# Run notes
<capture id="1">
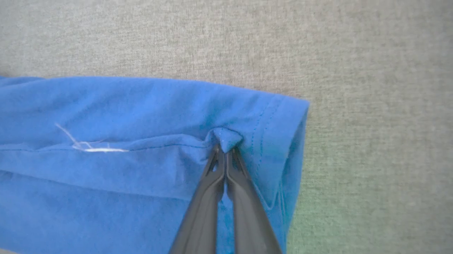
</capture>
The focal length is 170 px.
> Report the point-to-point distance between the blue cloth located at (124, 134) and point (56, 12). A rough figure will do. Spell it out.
one hundred twenty-three millimetres
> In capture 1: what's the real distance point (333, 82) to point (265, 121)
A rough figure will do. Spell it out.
forty-six millimetres
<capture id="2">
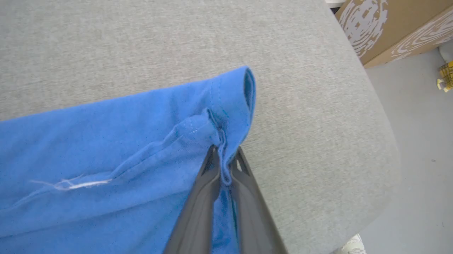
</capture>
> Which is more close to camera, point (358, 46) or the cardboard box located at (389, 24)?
the cardboard box located at (389, 24)
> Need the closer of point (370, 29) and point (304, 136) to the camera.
point (304, 136)
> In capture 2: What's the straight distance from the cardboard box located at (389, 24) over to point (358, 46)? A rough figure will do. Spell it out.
one hundred eleven millimetres
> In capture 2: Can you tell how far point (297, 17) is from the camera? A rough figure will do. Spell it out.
two hundred ten millimetres
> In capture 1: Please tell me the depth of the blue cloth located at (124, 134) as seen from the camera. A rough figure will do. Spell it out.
one hundred four millimetres
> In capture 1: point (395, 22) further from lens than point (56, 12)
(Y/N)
N
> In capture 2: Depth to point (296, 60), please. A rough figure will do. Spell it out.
one hundred eighty-eight millimetres
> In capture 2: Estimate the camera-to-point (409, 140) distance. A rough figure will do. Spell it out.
six hundred thirty-nine millimetres
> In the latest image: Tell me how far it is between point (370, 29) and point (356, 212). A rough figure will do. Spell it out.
six hundred seventy-three millimetres
